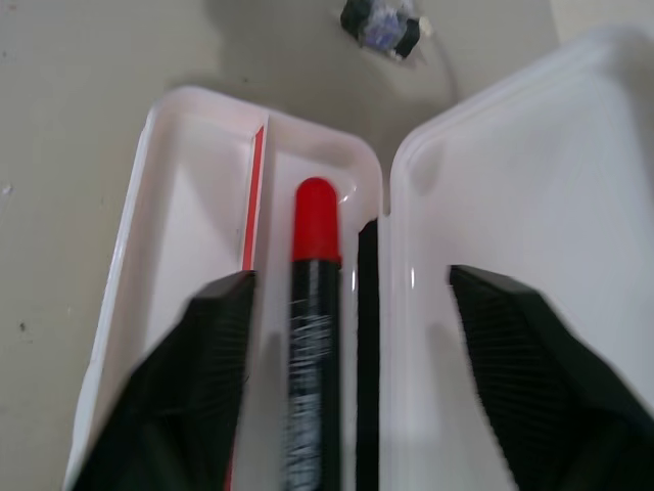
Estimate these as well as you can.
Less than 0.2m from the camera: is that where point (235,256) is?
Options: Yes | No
Yes
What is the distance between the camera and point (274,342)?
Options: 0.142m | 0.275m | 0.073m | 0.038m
0.142m
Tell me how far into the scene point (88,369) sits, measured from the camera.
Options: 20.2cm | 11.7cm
11.7cm
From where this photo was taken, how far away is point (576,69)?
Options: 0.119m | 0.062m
0.119m
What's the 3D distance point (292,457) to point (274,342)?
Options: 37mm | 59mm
37mm
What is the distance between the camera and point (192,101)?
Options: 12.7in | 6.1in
6.1in
